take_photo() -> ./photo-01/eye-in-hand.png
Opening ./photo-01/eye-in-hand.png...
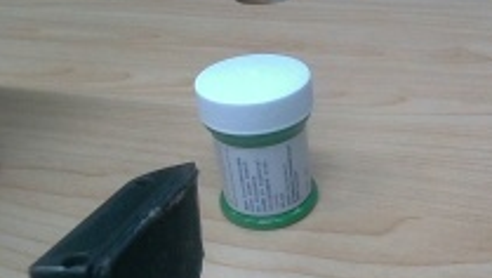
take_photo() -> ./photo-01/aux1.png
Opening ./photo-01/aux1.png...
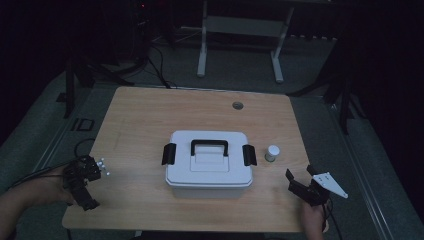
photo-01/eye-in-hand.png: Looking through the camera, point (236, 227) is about 20 cm away.
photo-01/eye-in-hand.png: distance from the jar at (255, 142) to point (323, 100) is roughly 11 cm
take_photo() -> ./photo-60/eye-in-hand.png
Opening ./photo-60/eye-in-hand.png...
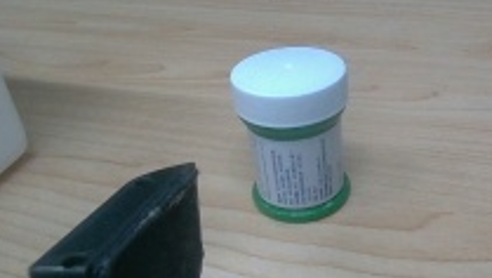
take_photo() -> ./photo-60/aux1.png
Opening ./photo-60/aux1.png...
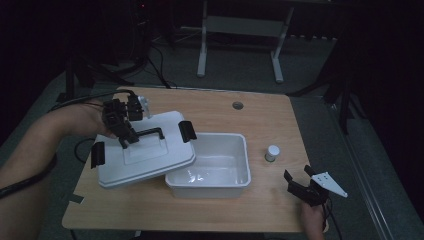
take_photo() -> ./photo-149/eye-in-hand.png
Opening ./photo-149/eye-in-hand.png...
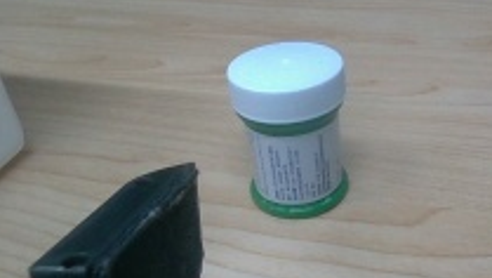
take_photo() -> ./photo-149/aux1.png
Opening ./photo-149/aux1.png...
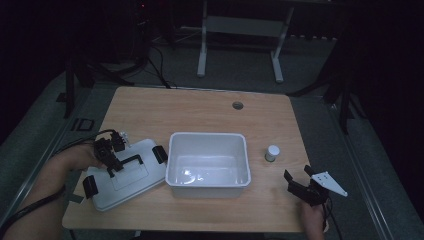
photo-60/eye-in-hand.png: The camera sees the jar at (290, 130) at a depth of 17 cm.
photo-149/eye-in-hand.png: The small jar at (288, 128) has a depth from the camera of 17 cm.
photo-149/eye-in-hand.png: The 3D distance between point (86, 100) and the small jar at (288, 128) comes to 16 cm.
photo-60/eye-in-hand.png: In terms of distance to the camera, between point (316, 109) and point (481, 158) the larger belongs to point (481, 158).
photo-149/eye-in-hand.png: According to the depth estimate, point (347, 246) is 17 cm from the camera.
